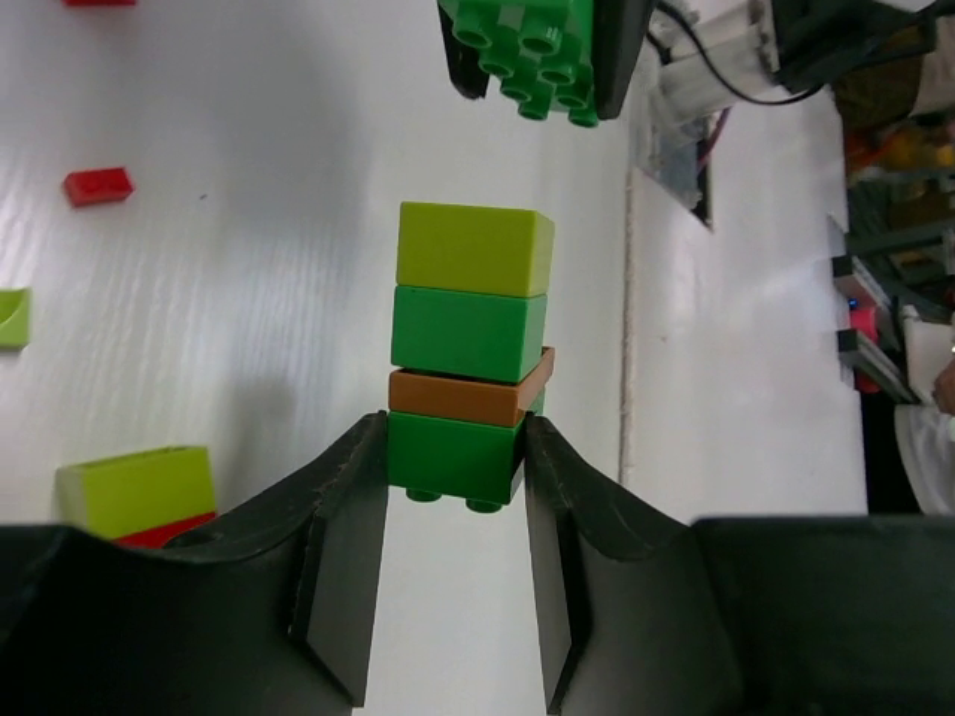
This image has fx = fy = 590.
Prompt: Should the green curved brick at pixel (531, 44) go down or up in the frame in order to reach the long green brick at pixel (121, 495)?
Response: down

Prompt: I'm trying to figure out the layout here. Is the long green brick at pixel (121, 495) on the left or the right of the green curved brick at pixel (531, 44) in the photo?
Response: left

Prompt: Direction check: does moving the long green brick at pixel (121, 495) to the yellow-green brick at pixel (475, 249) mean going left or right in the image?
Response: right

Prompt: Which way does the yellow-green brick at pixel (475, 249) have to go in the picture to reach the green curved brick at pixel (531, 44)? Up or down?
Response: up

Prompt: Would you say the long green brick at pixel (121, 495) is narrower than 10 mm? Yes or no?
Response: no

